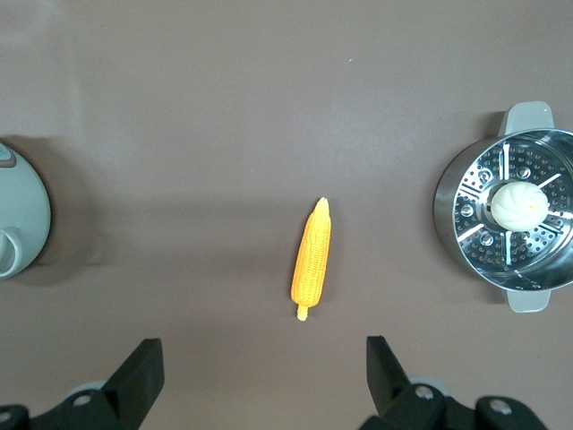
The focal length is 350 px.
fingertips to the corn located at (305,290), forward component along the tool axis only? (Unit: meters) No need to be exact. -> About 0.40 meters.
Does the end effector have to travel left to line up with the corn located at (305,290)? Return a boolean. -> False
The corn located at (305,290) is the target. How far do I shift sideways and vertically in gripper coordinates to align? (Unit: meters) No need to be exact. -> Right: 0.04 meters, down: 0.11 meters.
